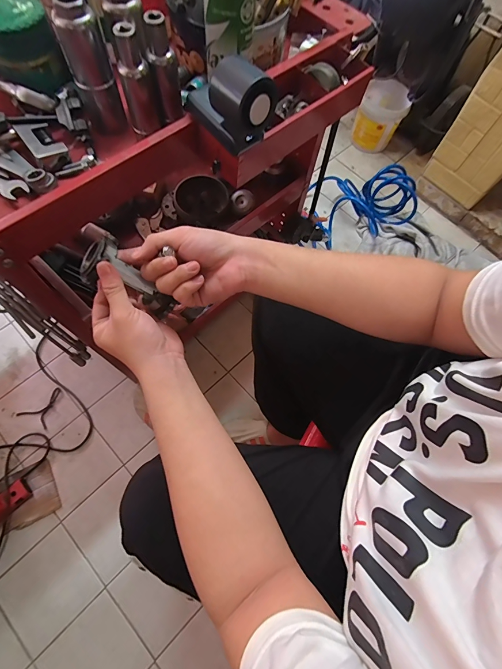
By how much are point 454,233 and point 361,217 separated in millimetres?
442

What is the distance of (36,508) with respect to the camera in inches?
34.87

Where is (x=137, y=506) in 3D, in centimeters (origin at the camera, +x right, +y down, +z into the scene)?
(-14.7, 22.3, 42.2)

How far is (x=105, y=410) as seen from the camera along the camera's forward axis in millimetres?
995

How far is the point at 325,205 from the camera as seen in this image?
136.5 centimetres

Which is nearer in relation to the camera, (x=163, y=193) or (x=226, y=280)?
(x=226, y=280)

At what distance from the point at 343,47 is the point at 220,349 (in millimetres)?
789

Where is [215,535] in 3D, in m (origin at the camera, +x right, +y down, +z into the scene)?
(-0.033, 0.190, 0.307)

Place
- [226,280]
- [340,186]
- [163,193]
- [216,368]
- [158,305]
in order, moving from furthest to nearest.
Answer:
[340,186] > [216,368] > [163,193] > [158,305] > [226,280]

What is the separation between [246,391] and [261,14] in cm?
86.4

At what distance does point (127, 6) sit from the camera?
403 millimetres

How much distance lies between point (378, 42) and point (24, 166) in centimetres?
163.1

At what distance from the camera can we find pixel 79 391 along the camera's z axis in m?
1.012

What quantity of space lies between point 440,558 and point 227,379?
0.857 metres

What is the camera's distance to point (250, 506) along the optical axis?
33.2 centimetres

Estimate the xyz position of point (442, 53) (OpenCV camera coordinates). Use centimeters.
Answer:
(71.5, -104.8, 120.8)

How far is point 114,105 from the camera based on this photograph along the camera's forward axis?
48.1cm

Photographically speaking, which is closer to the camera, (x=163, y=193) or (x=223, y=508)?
(x=223, y=508)

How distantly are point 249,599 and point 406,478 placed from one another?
7.07 inches

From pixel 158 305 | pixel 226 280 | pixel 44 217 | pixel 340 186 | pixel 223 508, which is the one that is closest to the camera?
pixel 223 508

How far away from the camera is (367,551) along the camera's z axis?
0.262 m

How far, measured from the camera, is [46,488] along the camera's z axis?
904mm

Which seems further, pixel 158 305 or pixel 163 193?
pixel 163 193
